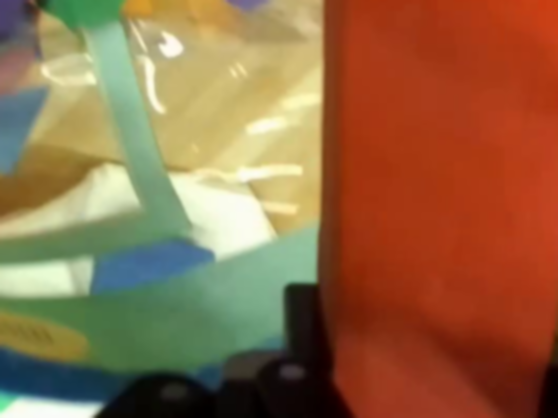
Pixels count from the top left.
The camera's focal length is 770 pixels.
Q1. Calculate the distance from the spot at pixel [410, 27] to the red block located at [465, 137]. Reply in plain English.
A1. Around 0.7 in.

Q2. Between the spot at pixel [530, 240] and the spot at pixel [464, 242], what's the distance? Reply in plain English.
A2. It's about 0.4 in.

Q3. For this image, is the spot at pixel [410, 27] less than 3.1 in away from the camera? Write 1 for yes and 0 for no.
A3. 0

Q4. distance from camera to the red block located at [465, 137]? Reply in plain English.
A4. Maybe 4.5 in.

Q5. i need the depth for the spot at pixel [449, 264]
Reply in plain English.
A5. Approximately 4.7 in.

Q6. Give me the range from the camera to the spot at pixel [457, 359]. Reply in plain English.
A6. Roughly 5.0 in.

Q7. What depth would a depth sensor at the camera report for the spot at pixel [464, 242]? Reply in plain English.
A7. 4.7 in.

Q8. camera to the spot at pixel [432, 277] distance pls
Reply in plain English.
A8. The spot at pixel [432, 277] sits about 4.7 in away.

